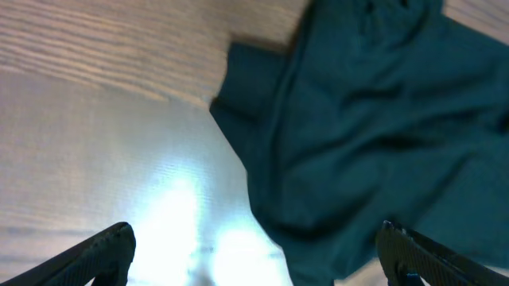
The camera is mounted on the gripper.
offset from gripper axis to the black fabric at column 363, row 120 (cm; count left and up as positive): [-14.8, -5.6]
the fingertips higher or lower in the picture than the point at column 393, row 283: higher
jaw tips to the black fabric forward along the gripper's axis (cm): 26.4
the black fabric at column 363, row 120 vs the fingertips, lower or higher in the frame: higher
